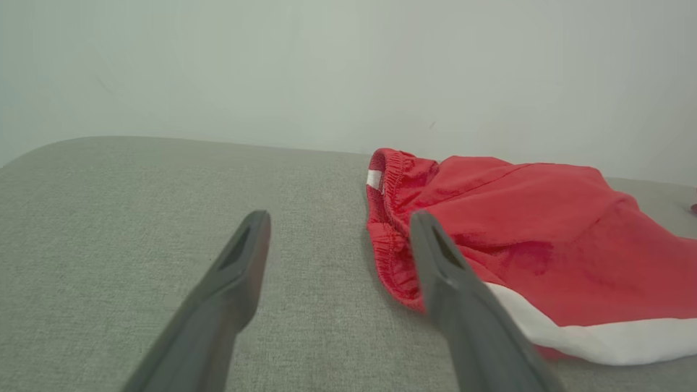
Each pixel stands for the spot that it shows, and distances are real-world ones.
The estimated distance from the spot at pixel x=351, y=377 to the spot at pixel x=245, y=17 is 0.554 metres.
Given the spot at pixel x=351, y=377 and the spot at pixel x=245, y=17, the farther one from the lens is the spot at pixel x=245, y=17.
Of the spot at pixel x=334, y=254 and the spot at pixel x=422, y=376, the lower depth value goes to the spot at pixel x=422, y=376.
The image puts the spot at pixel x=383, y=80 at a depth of 0.626 metres.
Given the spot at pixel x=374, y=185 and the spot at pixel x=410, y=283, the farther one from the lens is the spot at pixel x=374, y=185.
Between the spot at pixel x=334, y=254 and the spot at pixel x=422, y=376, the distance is 0.108 metres.
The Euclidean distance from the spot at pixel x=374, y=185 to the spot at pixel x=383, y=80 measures 0.342 metres.
